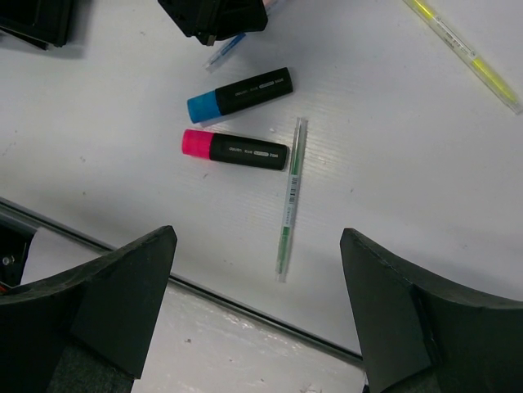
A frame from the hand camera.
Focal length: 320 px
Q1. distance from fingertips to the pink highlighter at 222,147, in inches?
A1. Something like 6.8 inches.

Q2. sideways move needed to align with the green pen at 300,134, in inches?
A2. Estimate: 1.3 inches to the right.

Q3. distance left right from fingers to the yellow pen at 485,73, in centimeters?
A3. From here, 17.8 centimeters to the right.

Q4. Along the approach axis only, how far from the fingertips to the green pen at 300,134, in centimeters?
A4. Still 15.2 centimeters.

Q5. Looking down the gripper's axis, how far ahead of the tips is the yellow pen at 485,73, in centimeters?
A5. 15.6 centimeters ahead.

